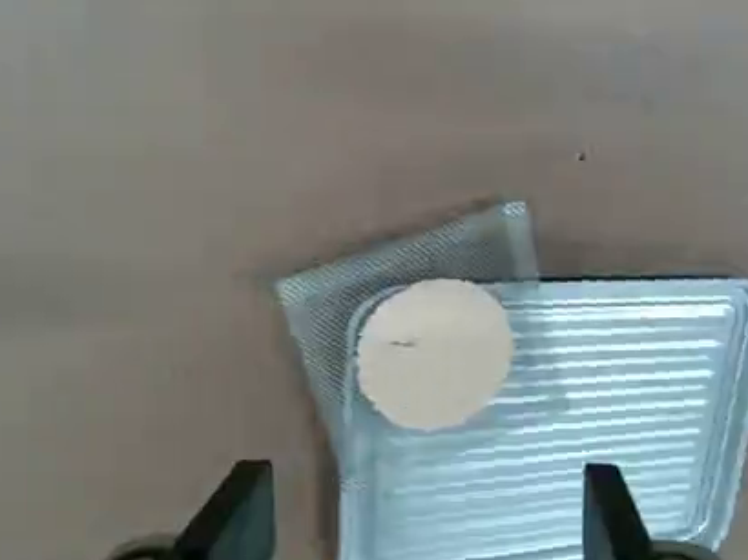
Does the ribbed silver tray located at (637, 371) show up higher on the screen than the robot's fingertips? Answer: yes
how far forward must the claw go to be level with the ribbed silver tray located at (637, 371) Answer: 26.2 centimeters
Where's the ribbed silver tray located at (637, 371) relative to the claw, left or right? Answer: right
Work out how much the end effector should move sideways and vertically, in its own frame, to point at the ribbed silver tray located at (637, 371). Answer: right by 10.4 centimeters, down by 5.0 centimeters
